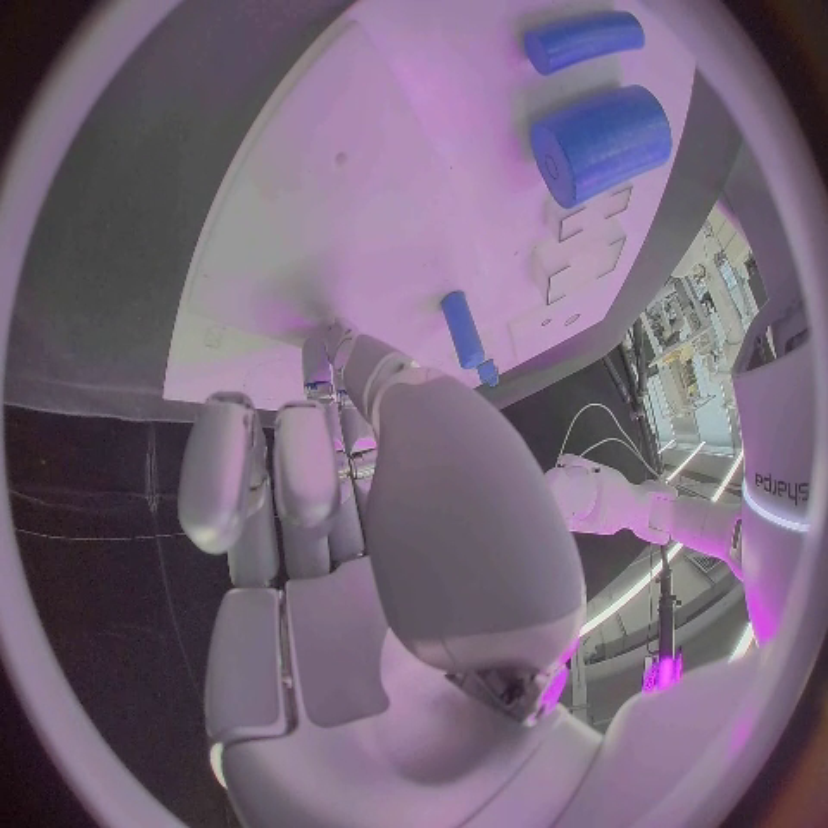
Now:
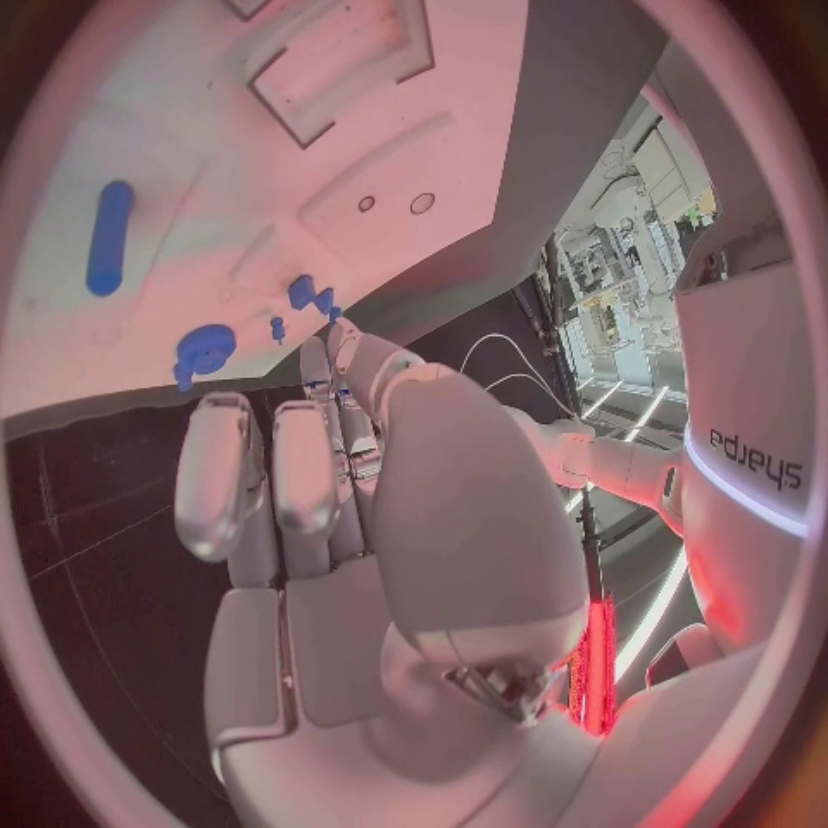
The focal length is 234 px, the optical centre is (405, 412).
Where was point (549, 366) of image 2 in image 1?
[636, 430]
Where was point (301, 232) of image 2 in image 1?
[501, 333]
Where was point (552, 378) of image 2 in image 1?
[639, 442]
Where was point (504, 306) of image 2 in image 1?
[595, 374]
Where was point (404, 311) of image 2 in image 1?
[522, 382]
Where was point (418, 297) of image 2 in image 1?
[536, 371]
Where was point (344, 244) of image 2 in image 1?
[518, 341]
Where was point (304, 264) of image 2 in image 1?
[491, 352]
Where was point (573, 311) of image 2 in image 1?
[653, 368]
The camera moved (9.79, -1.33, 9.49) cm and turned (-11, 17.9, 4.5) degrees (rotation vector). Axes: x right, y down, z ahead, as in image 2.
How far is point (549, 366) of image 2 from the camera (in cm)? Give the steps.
Match in image 1: (636, 430)
Lens distortion: too large to triangulate
Estimated depth ≈ 64.9 cm
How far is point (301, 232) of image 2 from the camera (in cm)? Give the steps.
Match in image 1: (501, 333)
Lens distortion: too large to triangulate
Estimated depth ≈ 14.1 cm
